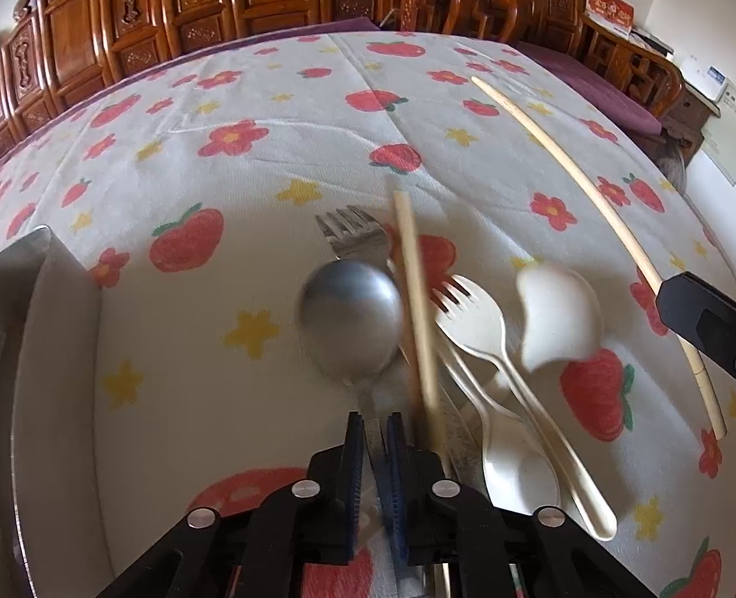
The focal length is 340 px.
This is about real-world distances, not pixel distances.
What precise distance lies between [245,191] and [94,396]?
5.82 inches

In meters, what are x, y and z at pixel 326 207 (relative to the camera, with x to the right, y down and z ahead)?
(-0.024, -0.052, 0.189)

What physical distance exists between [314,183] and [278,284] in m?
0.077

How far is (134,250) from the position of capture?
0.173 metres

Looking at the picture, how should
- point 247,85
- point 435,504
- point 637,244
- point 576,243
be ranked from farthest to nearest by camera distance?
point 247,85 > point 576,243 > point 637,244 > point 435,504

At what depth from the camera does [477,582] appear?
0.042 metres

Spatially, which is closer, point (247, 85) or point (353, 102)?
point (353, 102)

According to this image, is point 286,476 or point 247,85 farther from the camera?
point 247,85

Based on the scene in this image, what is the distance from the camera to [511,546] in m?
0.056

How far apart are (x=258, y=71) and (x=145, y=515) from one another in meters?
0.417

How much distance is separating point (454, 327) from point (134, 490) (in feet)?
0.522

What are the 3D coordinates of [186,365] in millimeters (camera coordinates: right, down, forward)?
(-83, 28, 137)

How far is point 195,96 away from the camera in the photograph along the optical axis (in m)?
0.289

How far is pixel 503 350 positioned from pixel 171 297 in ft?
0.529

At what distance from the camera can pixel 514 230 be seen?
0.612 feet

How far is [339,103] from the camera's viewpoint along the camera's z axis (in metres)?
0.260

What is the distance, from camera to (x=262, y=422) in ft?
0.414

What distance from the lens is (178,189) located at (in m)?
0.200

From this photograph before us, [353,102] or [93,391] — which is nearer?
[93,391]

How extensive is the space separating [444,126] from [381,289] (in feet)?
0.597

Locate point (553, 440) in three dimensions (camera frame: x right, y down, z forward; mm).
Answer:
(75, 55, 113)

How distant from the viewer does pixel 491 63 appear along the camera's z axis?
366 millimetres

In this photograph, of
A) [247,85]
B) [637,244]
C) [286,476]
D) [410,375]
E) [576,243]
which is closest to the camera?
[637,244]
